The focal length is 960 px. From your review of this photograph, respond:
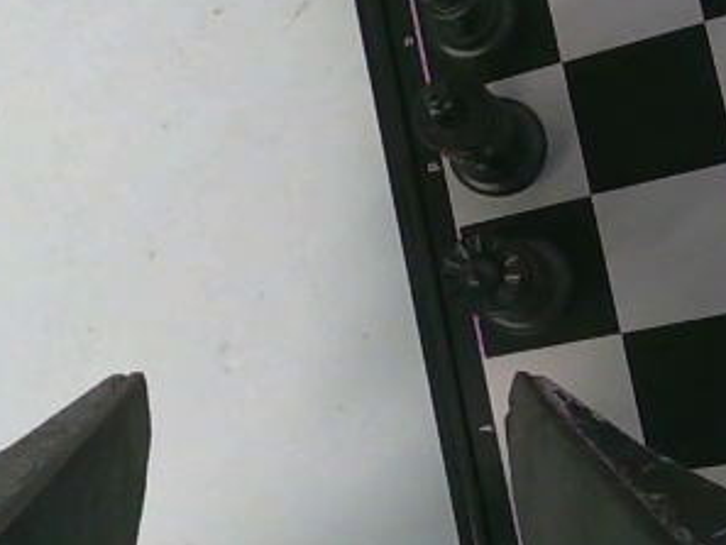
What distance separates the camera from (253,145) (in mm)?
300

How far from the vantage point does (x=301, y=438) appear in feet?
0.948

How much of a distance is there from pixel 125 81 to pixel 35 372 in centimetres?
10.3

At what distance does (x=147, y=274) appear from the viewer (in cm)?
31.0

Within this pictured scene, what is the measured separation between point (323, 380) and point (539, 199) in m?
0.086

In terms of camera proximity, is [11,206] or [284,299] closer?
[284,299]

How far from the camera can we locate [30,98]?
1.084 feet

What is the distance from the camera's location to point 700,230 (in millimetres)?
235

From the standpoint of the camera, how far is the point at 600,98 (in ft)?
0.803

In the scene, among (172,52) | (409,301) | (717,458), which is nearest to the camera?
(717,458)

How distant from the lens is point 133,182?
0.314 metres

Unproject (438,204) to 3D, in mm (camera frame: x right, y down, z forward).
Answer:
(20, -18, 258)

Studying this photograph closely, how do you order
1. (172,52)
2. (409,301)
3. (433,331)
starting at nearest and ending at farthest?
(433,331)
(409,301)
(172,52)

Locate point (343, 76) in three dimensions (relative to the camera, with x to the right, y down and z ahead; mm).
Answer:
(-6, -59, 291)

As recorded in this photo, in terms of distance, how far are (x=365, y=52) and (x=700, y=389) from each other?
12.6 centimetres

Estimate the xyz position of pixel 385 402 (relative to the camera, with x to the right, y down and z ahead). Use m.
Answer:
(0.006, 0.038, 0.281)

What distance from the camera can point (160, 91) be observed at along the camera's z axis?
313 mm

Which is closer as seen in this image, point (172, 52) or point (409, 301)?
point (409, 301)

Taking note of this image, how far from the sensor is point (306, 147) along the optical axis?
294 mm

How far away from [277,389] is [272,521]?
40mm

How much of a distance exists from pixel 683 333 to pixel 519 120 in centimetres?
6.5

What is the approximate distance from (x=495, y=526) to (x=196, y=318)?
115mm

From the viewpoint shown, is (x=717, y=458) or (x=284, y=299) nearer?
(x=717, y=458)
